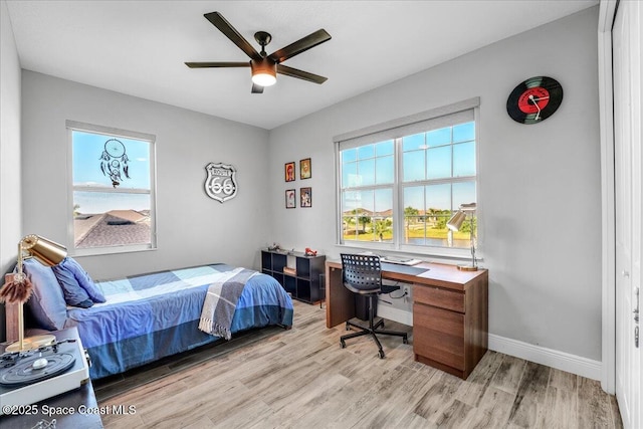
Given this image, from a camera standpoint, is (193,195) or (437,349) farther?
(193,195)

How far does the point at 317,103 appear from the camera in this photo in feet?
13.1

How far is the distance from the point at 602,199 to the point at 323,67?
2.61m

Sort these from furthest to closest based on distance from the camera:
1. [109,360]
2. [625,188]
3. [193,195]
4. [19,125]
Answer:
[193,195]
[19,125]
[109,360]
[625,188]

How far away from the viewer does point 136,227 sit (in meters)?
3.73

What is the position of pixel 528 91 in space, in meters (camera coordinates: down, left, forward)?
(-1.03, -1.74, 2.41)

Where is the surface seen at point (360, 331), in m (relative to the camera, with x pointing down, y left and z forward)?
(1.23, -0.41, 3.03)

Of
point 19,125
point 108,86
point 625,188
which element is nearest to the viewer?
point 625,188

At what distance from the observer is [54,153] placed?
311 cm

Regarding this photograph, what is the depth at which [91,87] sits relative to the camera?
3.32 meters

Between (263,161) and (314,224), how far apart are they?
1.59m

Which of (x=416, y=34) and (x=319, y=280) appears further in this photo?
(x=319, y=280)

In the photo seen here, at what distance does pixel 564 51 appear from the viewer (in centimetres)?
226

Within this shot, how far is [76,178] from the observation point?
3.31 metres

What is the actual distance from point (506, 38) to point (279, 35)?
198cm

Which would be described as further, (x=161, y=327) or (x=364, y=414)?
(x=161, y=327)

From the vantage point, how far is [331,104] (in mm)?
4023

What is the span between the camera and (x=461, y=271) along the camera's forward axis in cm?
260

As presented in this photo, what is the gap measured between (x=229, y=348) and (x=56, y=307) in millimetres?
1387

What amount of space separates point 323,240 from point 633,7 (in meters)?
3.48

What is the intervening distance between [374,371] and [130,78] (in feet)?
12.6

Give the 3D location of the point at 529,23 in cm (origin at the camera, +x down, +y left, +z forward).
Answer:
(-155, -170, 234)

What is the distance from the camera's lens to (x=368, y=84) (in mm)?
3402
